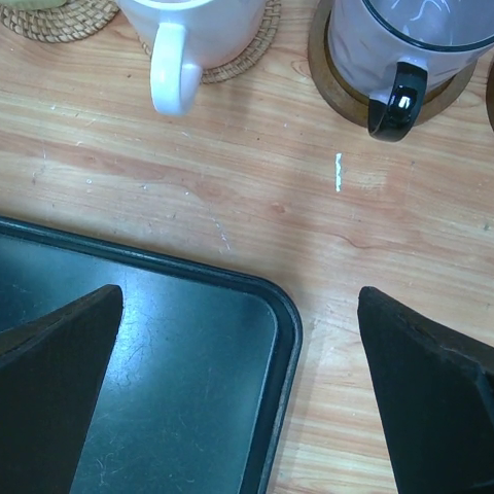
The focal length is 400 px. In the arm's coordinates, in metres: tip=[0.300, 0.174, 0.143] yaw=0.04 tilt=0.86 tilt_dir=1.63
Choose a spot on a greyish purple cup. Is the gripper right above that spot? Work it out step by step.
Greyish purple cup: pixel (423, 31)
Where the gripper would land: (248, 274)
Offset right in the picture ≈ 0.111 m
Offset up in the picture ≈ 0.155 m
Picture right, in the arm's axes = (cos(yaw), sin(yaw)) = (cos(0.04), sin(0.04)) = (0.999, 0.040)
Picture up, in the arm's axes = (-sin(yaw), cos(yaw)) = (-0.040, 0.999)
Move = offset right × picture right + offset up × picture up = 0.111 × (0.999, 0.040) + 0.155 × (-0.040, 0.999) = (0.105, 0.159) m
Goal = tip + move = (0.300, 0.174) + (0.105, 0.159) = (0.405, 0.333) m
Length of the move = √(0.105² + 0.159²) = 0.191 m
Lined up (within 0.02 m)? 0.191 ≥ 0.02, so no
